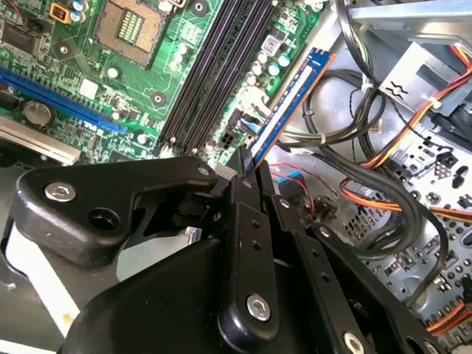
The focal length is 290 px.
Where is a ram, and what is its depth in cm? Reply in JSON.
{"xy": [291, 103], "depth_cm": 14.6}
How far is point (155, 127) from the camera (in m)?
0.25
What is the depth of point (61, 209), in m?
0.07
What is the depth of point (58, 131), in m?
0.25
